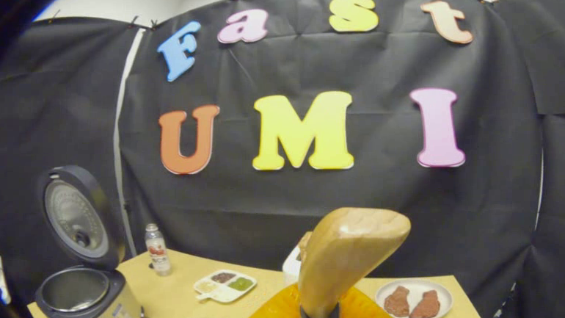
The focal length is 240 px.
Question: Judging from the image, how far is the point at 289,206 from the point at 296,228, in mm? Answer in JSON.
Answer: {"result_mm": 92}

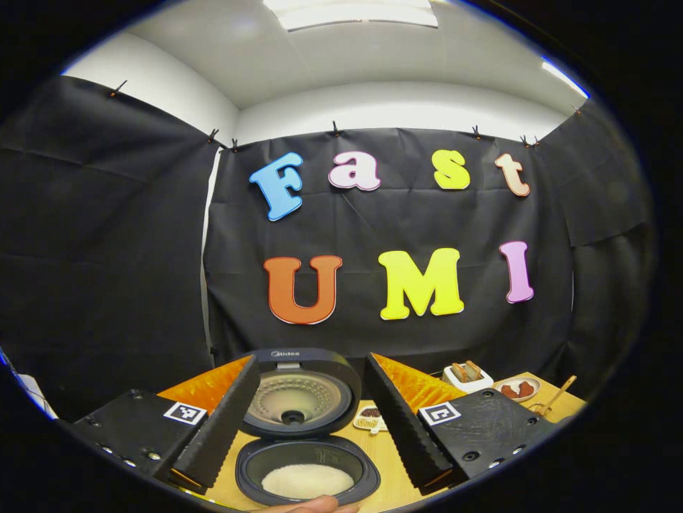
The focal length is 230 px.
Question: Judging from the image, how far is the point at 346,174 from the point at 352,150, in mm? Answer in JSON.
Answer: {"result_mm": 154}

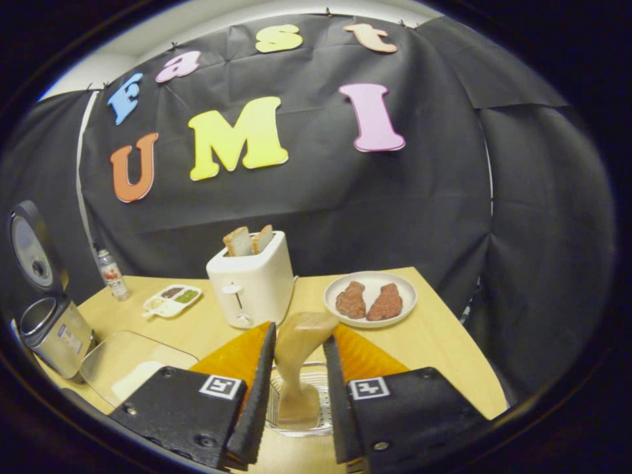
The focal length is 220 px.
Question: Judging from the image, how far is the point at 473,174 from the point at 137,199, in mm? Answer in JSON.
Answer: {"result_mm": 1339}

